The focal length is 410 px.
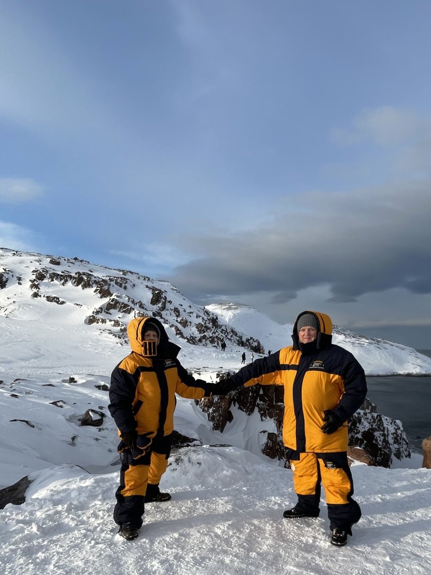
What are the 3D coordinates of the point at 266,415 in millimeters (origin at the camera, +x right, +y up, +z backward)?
(2624, -6572, -19427)

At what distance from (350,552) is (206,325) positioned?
65278mm

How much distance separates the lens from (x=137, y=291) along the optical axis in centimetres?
7042

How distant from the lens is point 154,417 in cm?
440

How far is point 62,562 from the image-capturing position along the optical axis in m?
3.16

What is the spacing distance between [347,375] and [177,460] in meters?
3.12

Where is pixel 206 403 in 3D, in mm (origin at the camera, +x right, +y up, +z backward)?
(-373, -5596, -18337)

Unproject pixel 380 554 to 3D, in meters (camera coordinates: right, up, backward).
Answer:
(1.49, -2.42, -3.16)

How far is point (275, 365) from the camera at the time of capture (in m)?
4.61

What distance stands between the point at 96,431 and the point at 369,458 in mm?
7902

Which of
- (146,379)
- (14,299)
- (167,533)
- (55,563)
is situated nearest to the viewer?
(55,563)

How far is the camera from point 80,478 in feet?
17.0

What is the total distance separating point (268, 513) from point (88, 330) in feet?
140

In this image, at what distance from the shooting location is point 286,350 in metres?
4.60

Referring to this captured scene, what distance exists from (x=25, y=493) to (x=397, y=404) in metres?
67.5

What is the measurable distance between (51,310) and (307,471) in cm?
5307

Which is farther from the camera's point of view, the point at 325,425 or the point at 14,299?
the point at 14,299

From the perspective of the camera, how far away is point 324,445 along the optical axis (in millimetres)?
3828

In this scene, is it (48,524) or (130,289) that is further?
(130,289)

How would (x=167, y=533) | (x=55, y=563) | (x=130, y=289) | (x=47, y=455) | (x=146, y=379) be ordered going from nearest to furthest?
(x=55, y=563) < (x=167, y=533) < (x=146, y=379) < (x=47, y=455) < (x=130, y=289)

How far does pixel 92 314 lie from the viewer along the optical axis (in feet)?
163

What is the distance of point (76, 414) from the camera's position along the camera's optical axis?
12.8 meters

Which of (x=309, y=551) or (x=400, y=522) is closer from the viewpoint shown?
(x=309, y=551)
